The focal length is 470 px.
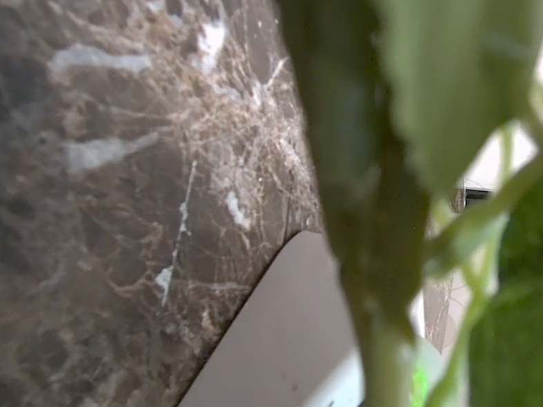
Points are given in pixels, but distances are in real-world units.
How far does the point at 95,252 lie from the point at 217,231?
40 millimetres

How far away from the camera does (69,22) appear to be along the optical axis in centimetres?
9.6

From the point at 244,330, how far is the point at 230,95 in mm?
65

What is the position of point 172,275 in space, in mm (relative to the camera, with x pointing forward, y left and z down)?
(127, 23, 17)

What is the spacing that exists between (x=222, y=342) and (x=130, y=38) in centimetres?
8.2

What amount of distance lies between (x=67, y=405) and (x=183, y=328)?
0.03m

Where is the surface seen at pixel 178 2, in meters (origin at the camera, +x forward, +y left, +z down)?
(0.119, 0.021, -0.046)

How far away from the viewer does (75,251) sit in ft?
0.34

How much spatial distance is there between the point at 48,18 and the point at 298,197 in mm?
106

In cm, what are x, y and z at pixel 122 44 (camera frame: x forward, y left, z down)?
(10.6, 3.0, -3.1)

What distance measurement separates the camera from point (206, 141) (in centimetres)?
13.3

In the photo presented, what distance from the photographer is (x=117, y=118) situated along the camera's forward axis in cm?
10.7

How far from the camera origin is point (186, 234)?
13.0 cm

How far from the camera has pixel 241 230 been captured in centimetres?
15.2

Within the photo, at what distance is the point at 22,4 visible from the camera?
0.09 m

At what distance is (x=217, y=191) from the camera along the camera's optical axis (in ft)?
0.45

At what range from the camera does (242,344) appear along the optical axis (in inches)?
5.63
